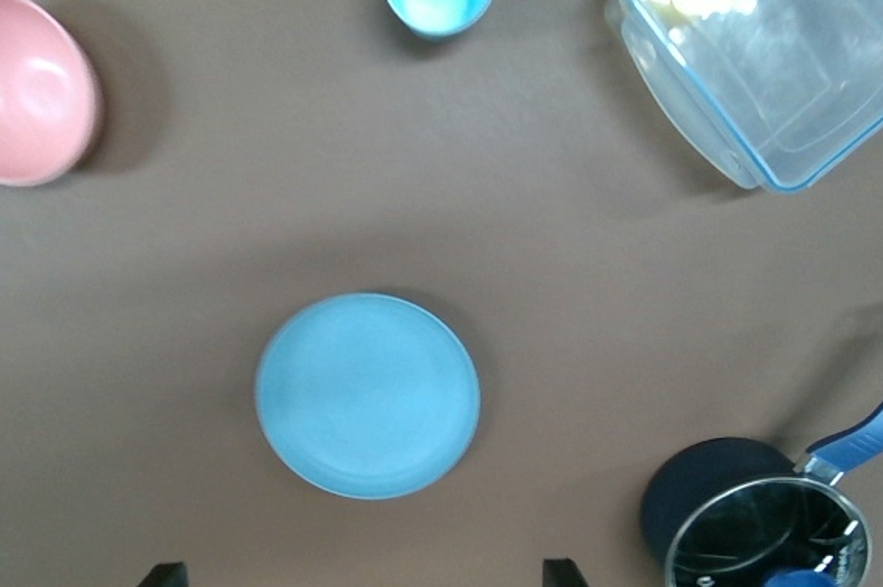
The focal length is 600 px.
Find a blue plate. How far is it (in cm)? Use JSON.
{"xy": [367, 390], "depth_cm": 56.4}
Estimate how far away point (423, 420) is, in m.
0.570
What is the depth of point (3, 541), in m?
0.626
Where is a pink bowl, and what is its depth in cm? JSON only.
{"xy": [2, 84], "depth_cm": 48.0}
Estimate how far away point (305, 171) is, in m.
0.508
